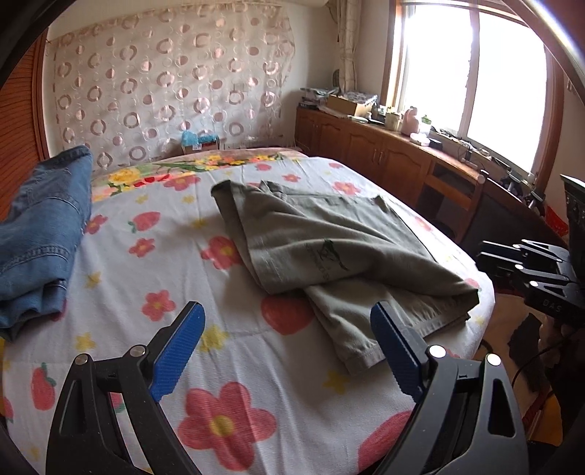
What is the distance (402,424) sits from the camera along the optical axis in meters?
0.112

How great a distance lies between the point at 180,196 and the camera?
314 mm

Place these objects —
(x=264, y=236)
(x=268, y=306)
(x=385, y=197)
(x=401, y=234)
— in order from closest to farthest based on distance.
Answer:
(x=268, y=306)
(x=264, y=236)
(x=401, y=234)
(x=385, y=197)

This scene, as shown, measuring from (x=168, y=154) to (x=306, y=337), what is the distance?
75.86 inches

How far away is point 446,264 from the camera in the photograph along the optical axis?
25.2 cm

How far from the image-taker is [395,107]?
1.475 m

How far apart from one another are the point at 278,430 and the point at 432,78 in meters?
2.049

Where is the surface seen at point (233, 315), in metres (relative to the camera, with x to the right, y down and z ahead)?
(-0.044, 0.056, 0.178)

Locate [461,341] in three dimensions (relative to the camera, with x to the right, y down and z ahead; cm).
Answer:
(17.7, 9.5, 16.5)

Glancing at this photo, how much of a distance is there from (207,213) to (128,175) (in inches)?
41.02

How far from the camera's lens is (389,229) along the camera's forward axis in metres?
0.297

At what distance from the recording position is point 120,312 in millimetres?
159

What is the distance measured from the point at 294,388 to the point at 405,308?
0.407ft

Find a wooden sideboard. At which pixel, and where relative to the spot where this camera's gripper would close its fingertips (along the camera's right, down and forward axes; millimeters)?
(384,157), offset (624, -607, 1151)

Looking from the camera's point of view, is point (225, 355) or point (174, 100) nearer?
point (225, 355)

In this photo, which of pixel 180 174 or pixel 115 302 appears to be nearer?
pixel 115 302

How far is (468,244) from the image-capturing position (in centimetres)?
60.3

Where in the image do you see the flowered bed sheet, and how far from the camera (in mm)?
(146, 278), 194 mm

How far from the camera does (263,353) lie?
15.6 cm
